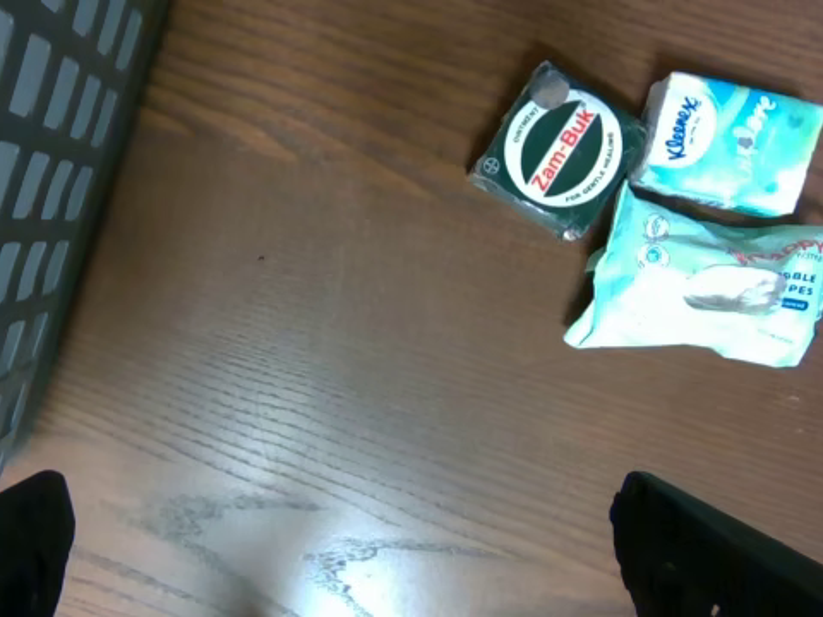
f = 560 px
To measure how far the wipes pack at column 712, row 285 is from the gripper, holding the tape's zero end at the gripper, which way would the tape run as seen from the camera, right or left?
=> right
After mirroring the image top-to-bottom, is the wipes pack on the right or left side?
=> right
